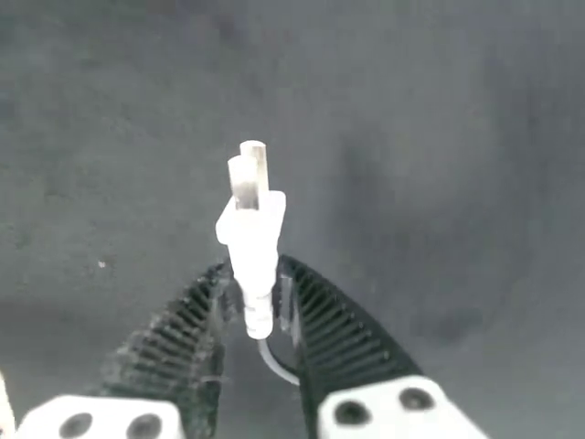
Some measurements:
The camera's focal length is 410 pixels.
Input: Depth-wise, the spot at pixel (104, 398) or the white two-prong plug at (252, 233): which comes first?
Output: Should be the spot at pixel (104, 398).
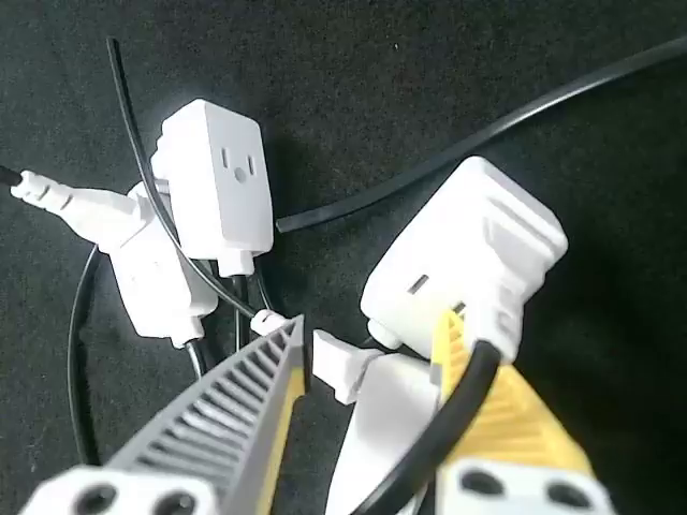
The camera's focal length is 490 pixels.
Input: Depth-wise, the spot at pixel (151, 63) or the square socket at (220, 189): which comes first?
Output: Should be the square socket at (220, 189).
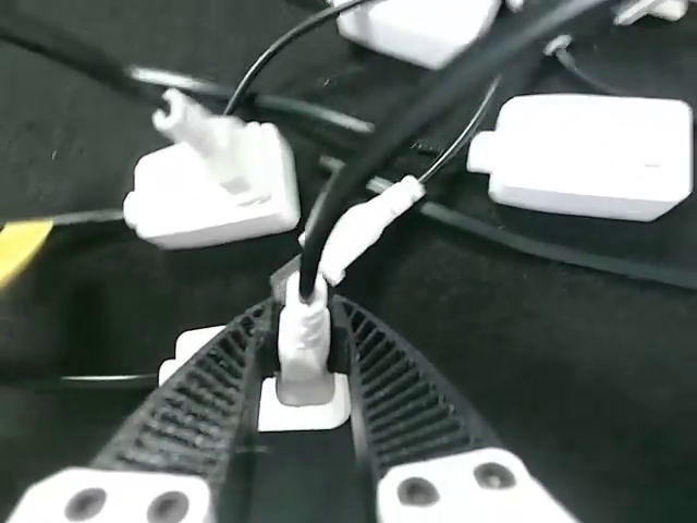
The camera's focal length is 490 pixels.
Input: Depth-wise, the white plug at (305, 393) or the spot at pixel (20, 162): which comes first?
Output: Should be the white plug at (305, 393).
